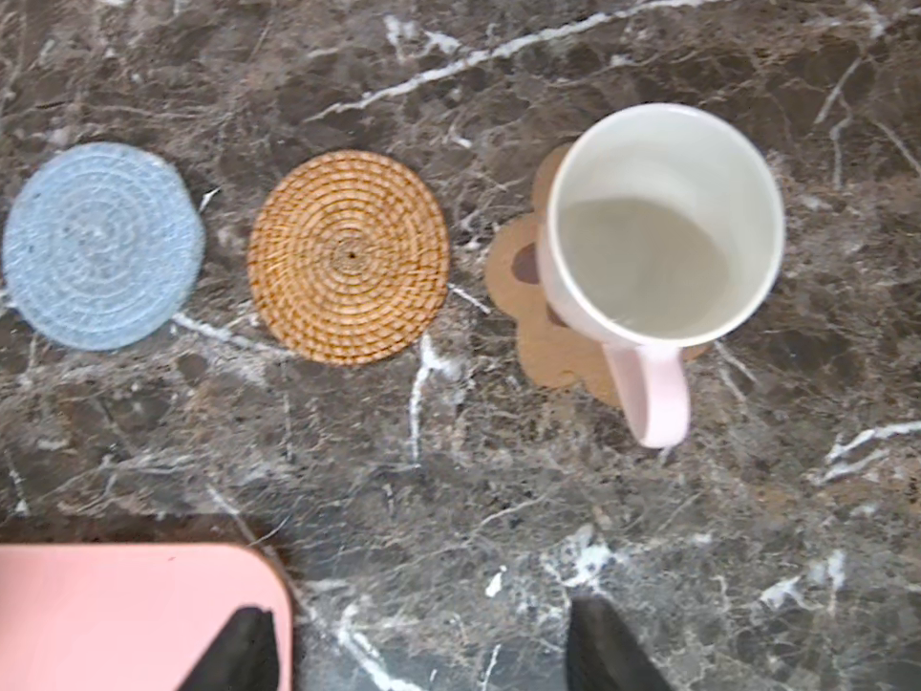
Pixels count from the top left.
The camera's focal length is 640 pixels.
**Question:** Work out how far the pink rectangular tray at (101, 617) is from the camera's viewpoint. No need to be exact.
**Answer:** 32 centimeters.

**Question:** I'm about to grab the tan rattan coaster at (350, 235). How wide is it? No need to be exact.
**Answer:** 11 centimeters.

